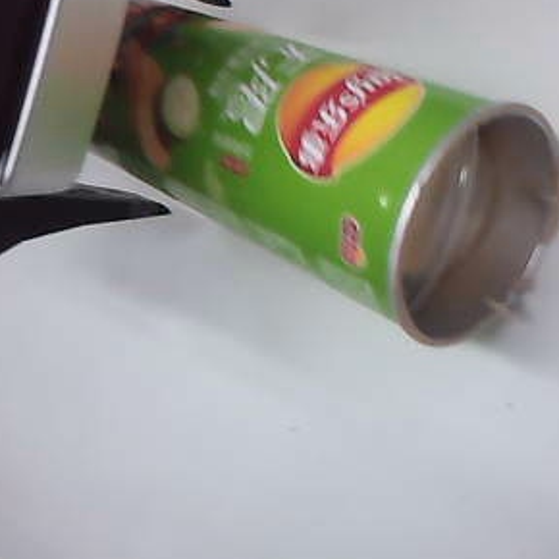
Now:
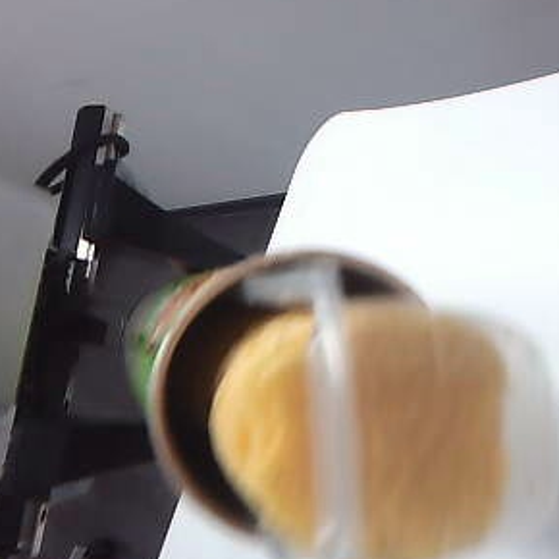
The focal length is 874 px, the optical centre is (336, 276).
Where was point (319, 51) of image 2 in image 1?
out of view
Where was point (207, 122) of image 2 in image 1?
out of view
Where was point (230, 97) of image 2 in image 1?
out of view
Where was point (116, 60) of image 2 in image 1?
out of view
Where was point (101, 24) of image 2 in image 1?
out of view
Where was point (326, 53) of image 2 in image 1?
out of view
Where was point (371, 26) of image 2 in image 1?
out of view
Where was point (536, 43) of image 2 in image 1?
out of view
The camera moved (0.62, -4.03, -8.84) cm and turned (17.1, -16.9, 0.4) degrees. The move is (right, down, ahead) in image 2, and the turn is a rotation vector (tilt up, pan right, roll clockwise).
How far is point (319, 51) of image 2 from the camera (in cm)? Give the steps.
Same point in image 1: out of view, so can't triangulate
Estimated depth ~ 135.2 cm
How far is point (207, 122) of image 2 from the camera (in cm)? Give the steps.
Same point in image 1: out of view, so can't triangulate
Estimated depth ~ 178.5 cm
